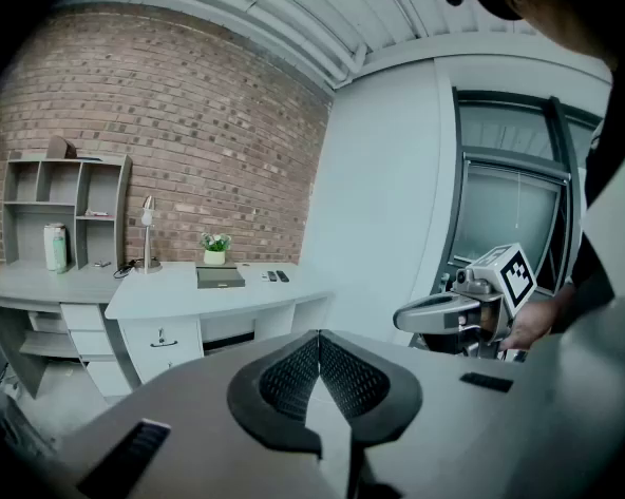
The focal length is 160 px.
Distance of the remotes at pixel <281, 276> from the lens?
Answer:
102.5 cm
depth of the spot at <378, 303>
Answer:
99.8 cm
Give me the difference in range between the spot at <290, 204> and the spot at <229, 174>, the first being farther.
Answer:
39.6 cm
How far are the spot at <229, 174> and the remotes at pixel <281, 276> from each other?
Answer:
78.5 cm
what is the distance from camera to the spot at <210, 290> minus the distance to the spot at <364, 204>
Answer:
-45.8 cm
